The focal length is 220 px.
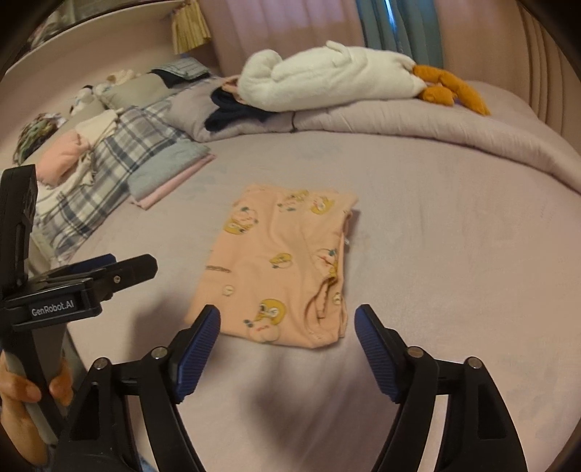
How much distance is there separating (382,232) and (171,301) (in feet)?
0.983

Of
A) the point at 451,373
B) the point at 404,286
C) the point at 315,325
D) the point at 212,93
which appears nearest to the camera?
the point at 451,373

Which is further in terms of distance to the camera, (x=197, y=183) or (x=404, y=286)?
(x=197, y=183)

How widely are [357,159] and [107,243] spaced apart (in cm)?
65.6

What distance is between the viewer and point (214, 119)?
2.173 feet

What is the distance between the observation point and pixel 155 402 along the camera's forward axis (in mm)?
48

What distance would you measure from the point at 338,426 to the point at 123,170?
88.8cm

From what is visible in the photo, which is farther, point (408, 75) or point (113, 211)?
point (113, 211)

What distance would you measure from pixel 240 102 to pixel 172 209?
418 millimetres

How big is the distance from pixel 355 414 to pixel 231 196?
0.408 m

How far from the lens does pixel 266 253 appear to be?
0.863 feet

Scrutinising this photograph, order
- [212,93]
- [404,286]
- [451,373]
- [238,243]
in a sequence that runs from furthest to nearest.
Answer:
[212,93] > [238,243] > [404,286] > [451,373]

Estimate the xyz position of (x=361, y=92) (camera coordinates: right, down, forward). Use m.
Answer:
(0.188, -0.411, 0.462)

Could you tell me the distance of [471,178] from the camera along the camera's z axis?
11.83 inches

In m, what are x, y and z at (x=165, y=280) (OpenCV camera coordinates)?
(-0.195, 0.049, 0.310)

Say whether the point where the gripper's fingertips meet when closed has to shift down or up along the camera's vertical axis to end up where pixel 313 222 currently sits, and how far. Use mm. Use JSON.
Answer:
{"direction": "up", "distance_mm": 67}

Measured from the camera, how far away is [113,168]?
0.575m

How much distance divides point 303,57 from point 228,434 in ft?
2.497

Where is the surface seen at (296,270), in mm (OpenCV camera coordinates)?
(7, 22, 232)

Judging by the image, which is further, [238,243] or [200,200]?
[200,200]

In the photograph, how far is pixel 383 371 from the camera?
7.4cm

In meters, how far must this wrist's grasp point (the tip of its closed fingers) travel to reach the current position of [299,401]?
0.102

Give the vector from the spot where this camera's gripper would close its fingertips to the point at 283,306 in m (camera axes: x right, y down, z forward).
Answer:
(-0.008, 0.017, 0.076)

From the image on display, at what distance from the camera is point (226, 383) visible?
0.184 meters

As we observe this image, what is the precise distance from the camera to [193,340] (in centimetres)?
8.2

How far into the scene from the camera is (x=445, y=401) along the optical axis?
12.5 cm

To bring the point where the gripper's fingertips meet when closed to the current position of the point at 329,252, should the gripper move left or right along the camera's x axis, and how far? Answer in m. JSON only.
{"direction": "right", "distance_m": 0.037}
